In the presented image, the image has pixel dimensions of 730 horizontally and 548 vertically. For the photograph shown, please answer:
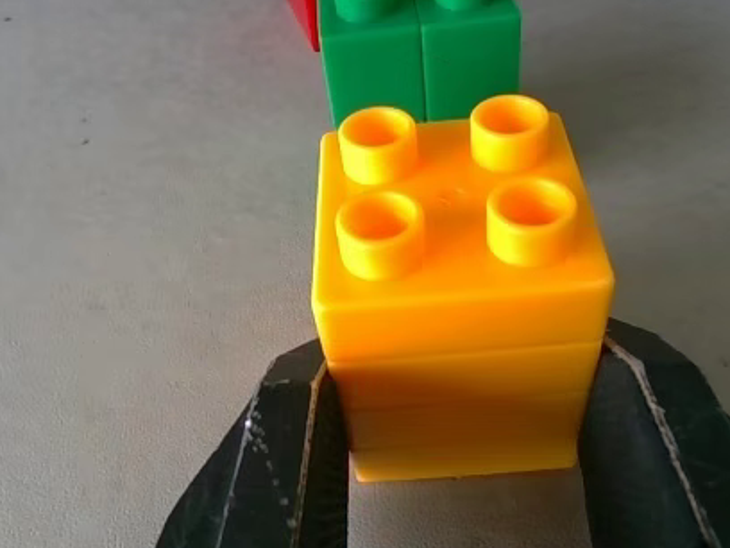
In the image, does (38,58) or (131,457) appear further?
(38,58)

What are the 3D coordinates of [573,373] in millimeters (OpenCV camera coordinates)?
(25, 12, 82)

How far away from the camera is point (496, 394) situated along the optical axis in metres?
0.09

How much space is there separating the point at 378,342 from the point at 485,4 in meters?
0.06

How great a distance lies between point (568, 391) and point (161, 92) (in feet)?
0.39

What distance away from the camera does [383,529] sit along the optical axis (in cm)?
8.7

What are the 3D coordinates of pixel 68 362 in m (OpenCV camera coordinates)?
(-0.048, 0.014, 0.115)

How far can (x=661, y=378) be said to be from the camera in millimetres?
75

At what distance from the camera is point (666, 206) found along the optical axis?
0.398 feet

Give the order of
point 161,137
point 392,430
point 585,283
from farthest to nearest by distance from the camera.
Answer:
point 161,137, point 392,430, point 585,283

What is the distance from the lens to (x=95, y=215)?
13.8 cm

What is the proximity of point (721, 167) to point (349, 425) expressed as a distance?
8.5 cm

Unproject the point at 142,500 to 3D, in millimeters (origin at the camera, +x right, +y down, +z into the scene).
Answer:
(-30, 31, 95)

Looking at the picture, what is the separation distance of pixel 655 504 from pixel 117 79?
14.7 cm

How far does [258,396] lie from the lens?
8.0 centimetres

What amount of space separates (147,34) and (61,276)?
77mm

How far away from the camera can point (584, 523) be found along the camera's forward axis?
8.3cm

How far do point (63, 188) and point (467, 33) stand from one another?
0.289ft

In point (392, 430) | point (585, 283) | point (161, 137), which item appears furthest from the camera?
point (161, 137)

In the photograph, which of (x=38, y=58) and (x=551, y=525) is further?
(x=38, y=58)

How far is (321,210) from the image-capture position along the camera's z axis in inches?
3.40

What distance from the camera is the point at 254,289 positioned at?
0.393 ft

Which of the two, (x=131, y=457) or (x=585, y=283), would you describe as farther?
(x=131, y=457)
